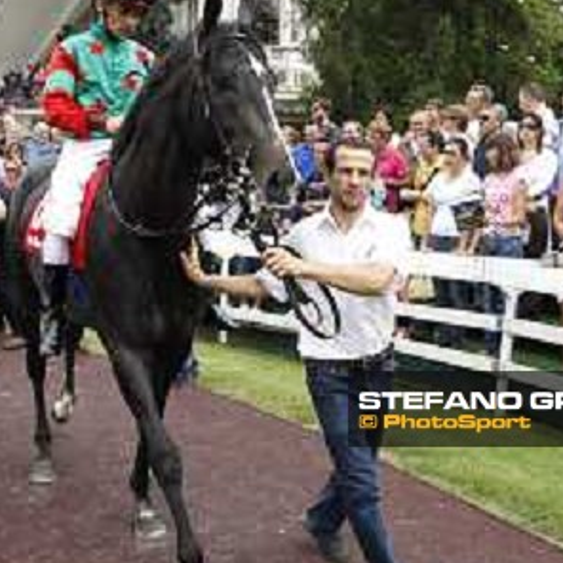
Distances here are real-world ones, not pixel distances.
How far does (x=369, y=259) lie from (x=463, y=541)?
1.65 metres

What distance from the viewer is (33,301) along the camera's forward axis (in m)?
5.38

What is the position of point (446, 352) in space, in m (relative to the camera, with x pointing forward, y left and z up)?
(7.06, -1.35, -0.59)

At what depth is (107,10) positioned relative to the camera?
13.7ft

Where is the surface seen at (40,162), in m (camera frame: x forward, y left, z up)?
(5.58, 1.60, 0.79)

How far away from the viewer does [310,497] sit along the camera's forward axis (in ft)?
15.5

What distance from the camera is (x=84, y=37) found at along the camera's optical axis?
14.2ft

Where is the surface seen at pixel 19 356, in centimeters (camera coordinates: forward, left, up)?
(824, 258, -74)

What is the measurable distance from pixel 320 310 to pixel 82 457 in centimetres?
246

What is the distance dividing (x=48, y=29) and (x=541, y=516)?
16666 millimetres

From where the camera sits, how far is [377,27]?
18.8m

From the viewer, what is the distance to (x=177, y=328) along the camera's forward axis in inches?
150

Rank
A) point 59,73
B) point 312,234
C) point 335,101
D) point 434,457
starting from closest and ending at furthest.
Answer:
1. point 312,234
2. point 59,73
3. point 434,457
4. point 335,101

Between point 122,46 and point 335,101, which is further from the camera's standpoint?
point 335,101

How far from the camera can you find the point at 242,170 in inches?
123

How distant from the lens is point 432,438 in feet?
17.3

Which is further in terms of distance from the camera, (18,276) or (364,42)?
(364,42)

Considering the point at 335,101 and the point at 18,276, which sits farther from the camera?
the point at 335,101

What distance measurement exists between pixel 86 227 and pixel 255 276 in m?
1.05

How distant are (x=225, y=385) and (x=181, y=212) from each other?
366 cm

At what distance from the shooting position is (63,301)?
446 cm

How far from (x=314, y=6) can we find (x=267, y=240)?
1798cm

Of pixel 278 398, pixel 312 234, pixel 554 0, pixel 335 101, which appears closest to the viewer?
pixel 312 234
